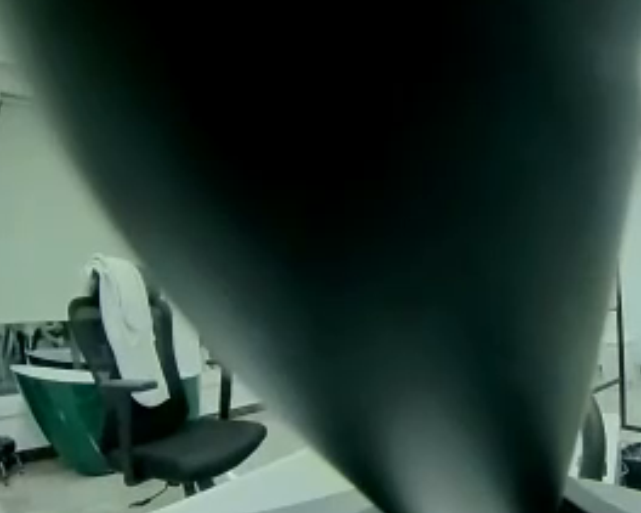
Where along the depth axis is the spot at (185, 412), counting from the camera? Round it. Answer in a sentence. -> The z-distance from the camera to the spot at (185, 412) is 174 cm.
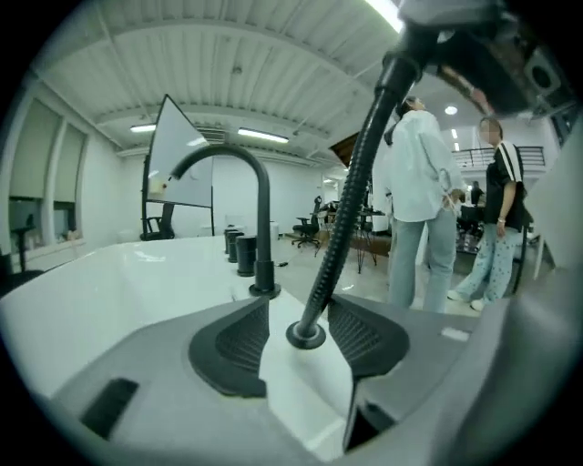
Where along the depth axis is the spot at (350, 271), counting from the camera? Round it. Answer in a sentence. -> The z-distance from the camera to the spot at (350, 271) is 167 cm.
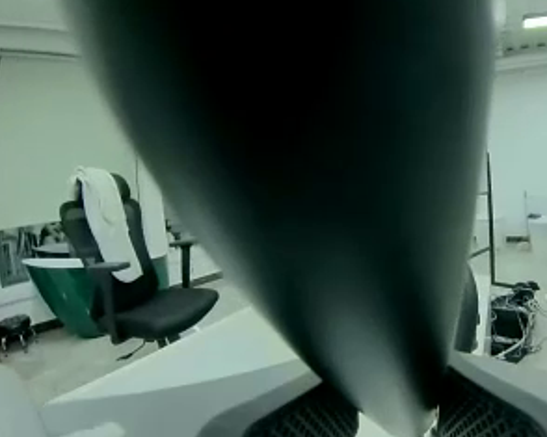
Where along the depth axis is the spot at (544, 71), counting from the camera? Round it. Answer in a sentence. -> The z-distance from the camera to the spot at (544, 71) is 216 cm.
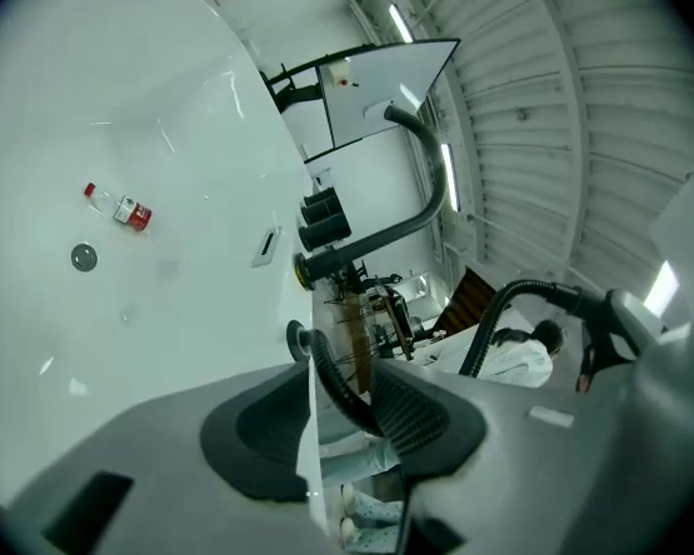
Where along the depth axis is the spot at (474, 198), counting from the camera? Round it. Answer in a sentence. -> The z-distance from the camera to the spot at (474, 198) is 254 cm.
